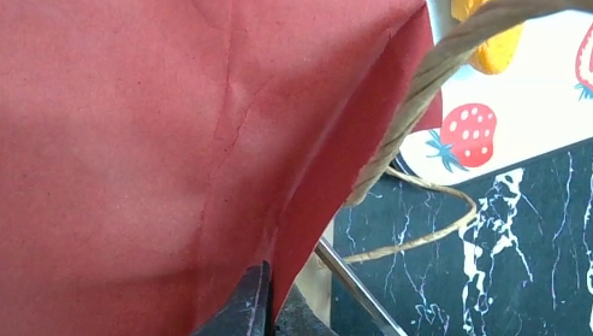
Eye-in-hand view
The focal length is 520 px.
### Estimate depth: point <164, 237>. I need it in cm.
16.0 cm.

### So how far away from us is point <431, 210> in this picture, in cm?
37.2 cm.

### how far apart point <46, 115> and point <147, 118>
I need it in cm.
3.1 cm.

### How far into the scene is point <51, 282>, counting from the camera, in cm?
15.3 cm.

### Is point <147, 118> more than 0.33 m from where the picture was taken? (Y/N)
N.

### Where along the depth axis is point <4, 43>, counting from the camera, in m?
0.164 m.

